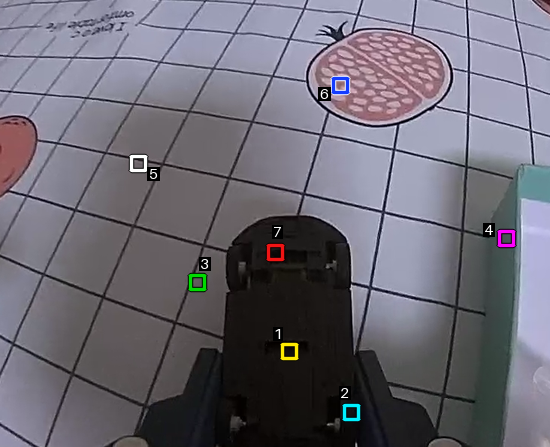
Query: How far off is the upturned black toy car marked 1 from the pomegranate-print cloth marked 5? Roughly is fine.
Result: 11 cm.
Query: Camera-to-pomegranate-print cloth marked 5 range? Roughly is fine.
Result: 18 cm.
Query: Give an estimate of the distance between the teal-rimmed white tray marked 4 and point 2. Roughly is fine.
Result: 7 cm.
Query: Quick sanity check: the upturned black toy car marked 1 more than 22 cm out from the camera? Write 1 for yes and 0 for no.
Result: 0
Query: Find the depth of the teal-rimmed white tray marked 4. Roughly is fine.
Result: 12 cm.
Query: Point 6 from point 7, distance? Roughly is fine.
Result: 10 cm.
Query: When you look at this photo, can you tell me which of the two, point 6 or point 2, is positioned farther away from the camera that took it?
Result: Point 6.
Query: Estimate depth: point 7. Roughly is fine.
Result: 13 cm.
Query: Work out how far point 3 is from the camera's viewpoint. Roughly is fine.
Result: 15 cm.
